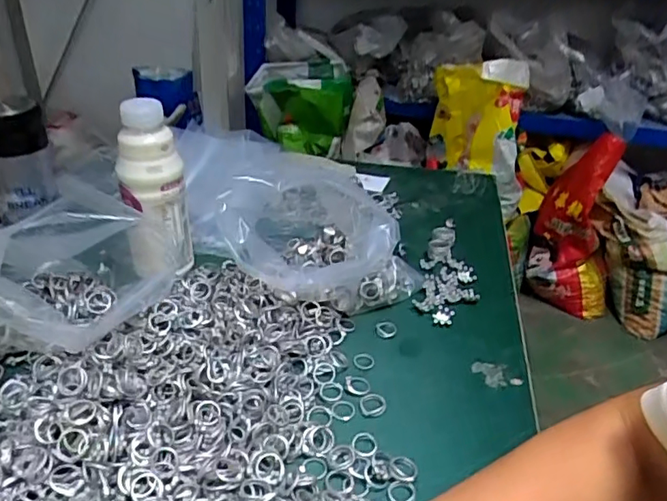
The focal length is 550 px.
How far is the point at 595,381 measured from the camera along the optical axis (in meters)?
1.610

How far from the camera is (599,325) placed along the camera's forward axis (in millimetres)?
1781

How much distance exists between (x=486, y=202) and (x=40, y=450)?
25.80 inches

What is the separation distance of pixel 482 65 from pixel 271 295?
4.156ft

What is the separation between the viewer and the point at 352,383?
0.494 m

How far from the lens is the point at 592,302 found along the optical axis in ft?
5.958

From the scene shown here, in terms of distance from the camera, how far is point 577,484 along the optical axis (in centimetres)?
33.8

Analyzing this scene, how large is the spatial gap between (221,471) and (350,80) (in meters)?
1.676

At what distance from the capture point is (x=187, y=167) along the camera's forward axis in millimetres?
786

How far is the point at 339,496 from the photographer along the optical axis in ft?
1.293

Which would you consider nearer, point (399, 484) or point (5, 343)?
point (399, 484)

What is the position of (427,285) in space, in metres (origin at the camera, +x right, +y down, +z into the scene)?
(0.106, 0.040, 0.617)

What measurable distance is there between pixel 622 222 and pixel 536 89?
1.631ft

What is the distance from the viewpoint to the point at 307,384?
48.8 centimetres

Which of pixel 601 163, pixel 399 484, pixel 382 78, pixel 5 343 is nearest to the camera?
pixel 399 484

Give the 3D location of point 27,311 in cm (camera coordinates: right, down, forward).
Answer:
(-24.1, 4.8, 43.1)

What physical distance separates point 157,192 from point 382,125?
127.8cm

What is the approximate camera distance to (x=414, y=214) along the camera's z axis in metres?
0.796

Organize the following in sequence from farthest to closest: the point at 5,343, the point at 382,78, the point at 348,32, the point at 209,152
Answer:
the point at 382,78 → the point at 348,32 → the point at 209,152 → the point at 5,343

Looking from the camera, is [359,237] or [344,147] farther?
[344,147]

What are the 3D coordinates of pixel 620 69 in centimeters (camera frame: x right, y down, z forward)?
(90.1, -56.5, 171.7)

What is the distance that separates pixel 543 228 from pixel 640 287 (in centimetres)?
35.2

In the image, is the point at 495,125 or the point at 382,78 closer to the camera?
the point at 495,125
